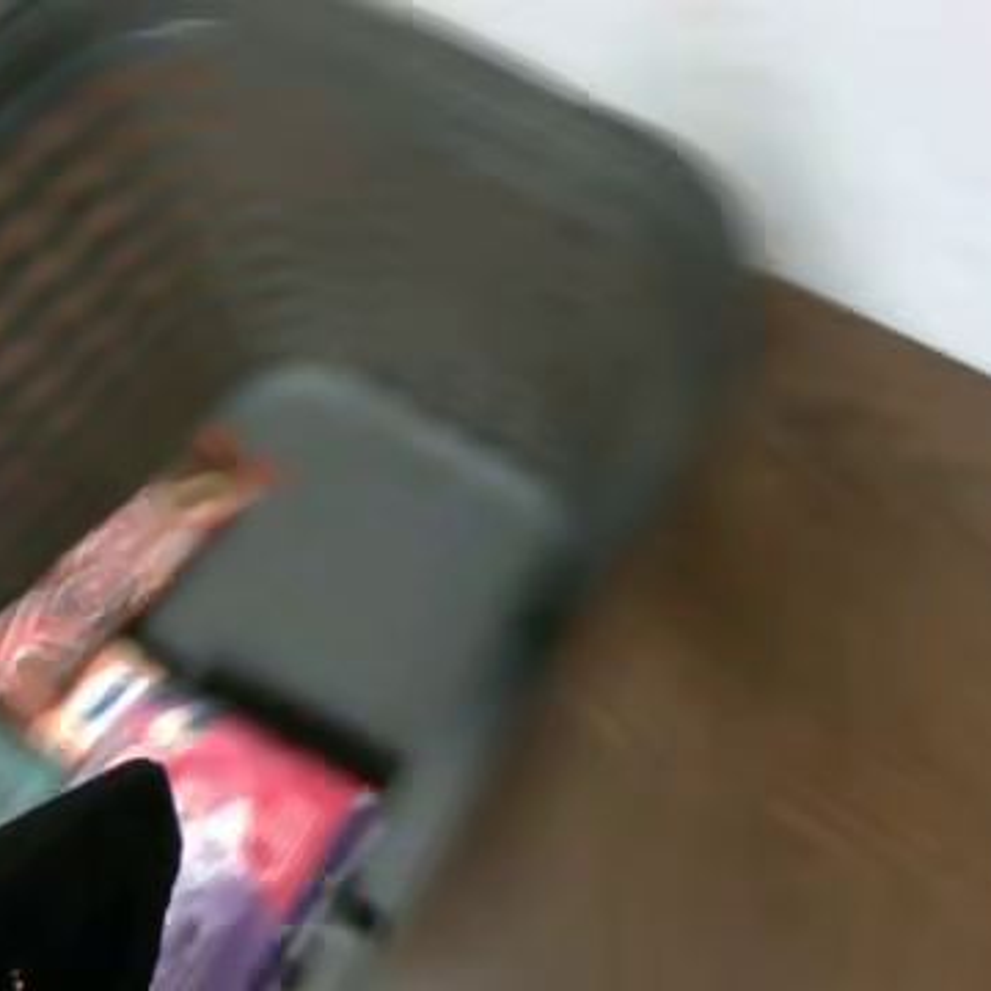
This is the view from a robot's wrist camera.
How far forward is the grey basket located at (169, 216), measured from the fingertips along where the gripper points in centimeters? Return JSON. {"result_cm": 38.5}
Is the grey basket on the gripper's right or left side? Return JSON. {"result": "left"}
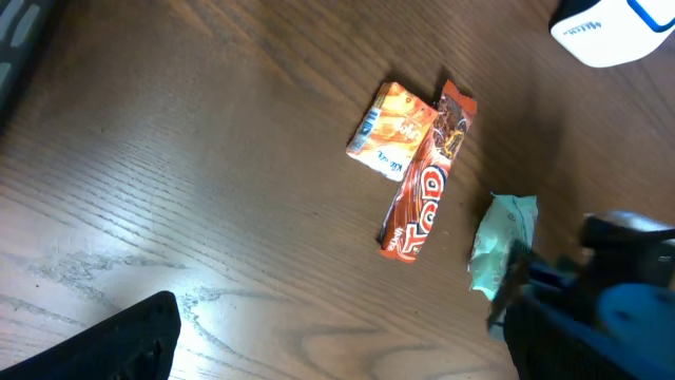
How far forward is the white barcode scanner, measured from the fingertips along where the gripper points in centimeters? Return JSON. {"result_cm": 27.5}
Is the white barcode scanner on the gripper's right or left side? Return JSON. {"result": "right"}
